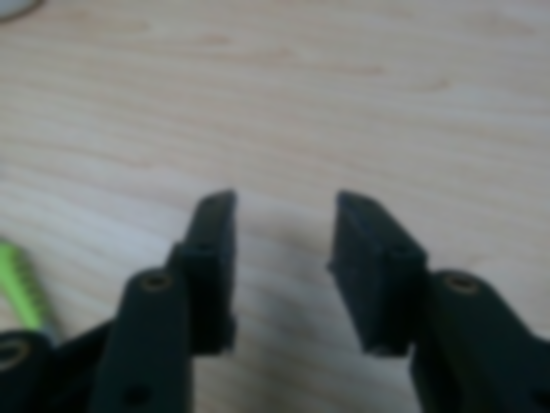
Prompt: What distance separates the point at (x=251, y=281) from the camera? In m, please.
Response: That's 0.131 m.

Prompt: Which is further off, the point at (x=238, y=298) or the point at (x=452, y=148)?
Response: My answer is the point at (x=452, y=148).

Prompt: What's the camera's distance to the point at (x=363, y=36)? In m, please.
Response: That's 0.216 m.

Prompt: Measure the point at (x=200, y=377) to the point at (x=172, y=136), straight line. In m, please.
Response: Just about 0.102 m.

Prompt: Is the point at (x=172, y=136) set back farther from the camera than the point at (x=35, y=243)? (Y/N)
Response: Y

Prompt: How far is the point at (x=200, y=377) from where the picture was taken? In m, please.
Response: Maybe 0.112 m.

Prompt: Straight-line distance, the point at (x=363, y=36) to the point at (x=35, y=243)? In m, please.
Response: Around 0.196 m, point to point.

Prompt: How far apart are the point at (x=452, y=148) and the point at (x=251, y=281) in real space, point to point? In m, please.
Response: Roughly 0.109 m.

